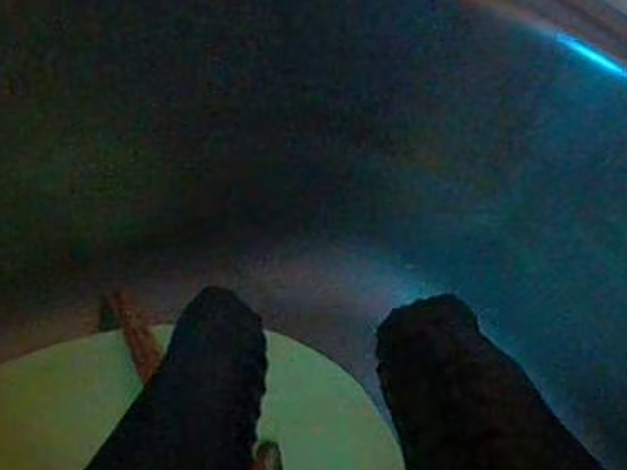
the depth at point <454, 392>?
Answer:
0.074m
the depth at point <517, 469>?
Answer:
0.063m
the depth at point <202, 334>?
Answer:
0.085m
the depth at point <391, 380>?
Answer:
0.090m
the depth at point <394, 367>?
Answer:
0.089m
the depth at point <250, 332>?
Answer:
0.090m
